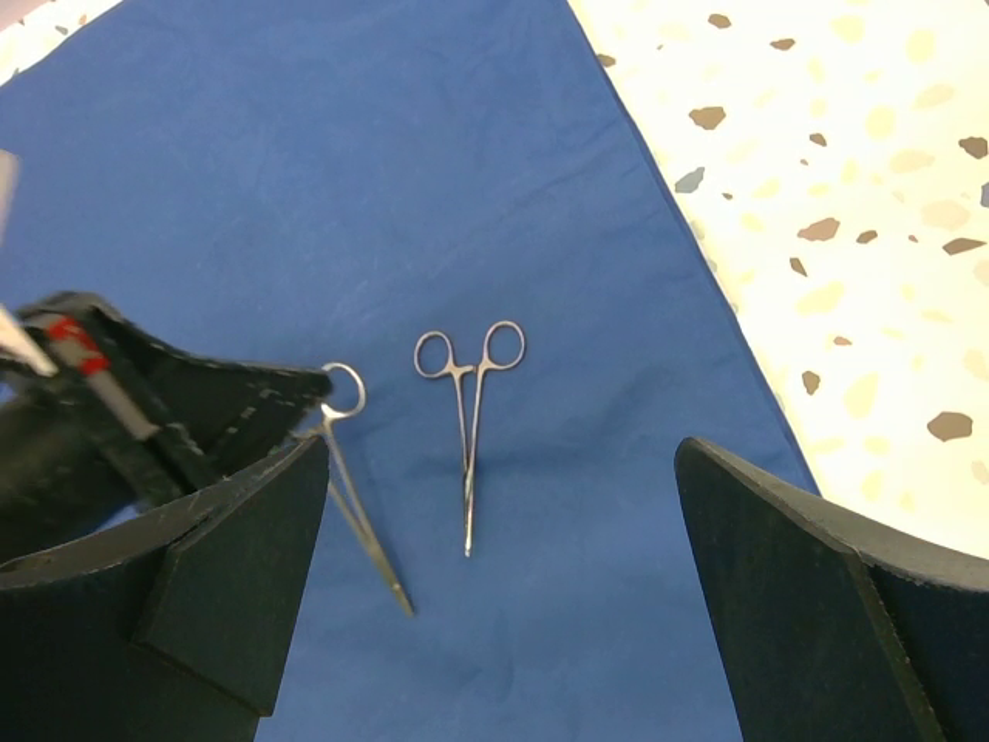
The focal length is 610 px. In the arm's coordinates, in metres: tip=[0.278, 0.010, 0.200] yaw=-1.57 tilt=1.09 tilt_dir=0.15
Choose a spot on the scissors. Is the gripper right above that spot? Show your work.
Scissors: at (452, 370)
Going straight down, the gripper lands at: (596, 476)
Gap right in the image ≈ -0.080 m
Gap up in the image ≈ 0.059 m
Image right, in the arm's axes = (cos(yaw), sin(yaw)) = (cos(-1.57), sin(-1.57)) = (0.001, -1.000)
Image up, in the arm's axes = (-sin(yaw), cos(yaw)) = (1.000, 0.001)
Move = gap right × image right + gap up × image up = -0.080 × (0.001, -1.000) + 0.059 × (1.000, 0.001) = (0.059, 0.080) m
New position = tip + move = (0.278, 0.010) + (0.059, 0.080) = (0.337, 0.090) m
Distance to move = √(0.059² + 0.080²) = 0.099 m
Lined up (within 0.02 m)? 0.099 ≥ 0.02, so no
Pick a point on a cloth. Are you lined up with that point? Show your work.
Cloth: at (300, 181)
Going straight down, the gripper lands at: (596, 476)
Gap right in the image ≈ -0.186 m
Gap up in the image ≈ 0.188 m
Image right, in the arm's axes = (cos(yaw), sin(yaw)) = (cos(-1.57), sin(-1.57)) = (0.001, -1.000)
Image up, in the arm's axes = (-sin(yaw), cos(yaw)) = (1.000, 0.001)
Move = gap right × image right + gap up × image up = -0.186 × (0.001, -1.000) + 0.188 × (1.000, 0.001) = (0.188, 0.186) m
New position = tip + move = (0.278, 0.010) + (0.188, 0.186) = (0.466, 0.196) m
Distance to move = √(0.188² + 0.186²) = 0.264 m
Lined up (within 0.02 m)? 0.264 ≥ 0.02, so no
